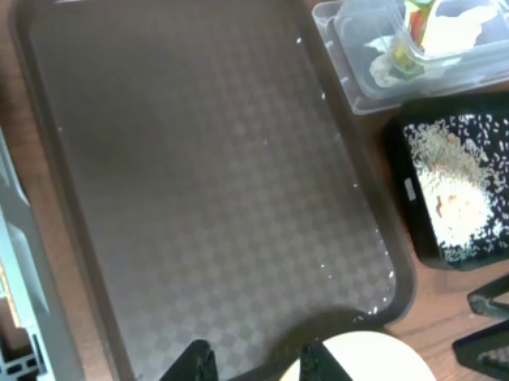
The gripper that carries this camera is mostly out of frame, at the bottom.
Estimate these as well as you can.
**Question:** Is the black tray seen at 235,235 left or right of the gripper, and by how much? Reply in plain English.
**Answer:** The lateral move that lines the hand up with the black tray seen at 235,235 is 1.4 centimeters left.

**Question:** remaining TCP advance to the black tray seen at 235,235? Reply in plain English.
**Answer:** Only counting the approach direction, the black tray seen at 235,235 is forward of the fingertip plane by 27.6 centimeters.

